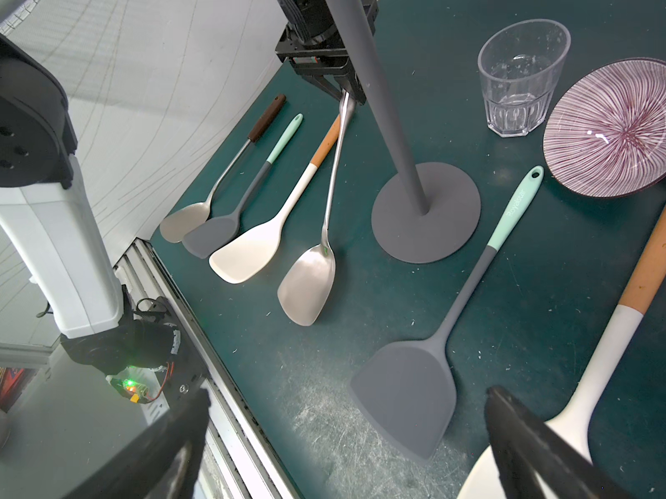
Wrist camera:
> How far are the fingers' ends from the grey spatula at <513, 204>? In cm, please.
That's about 31.0 centimeters.
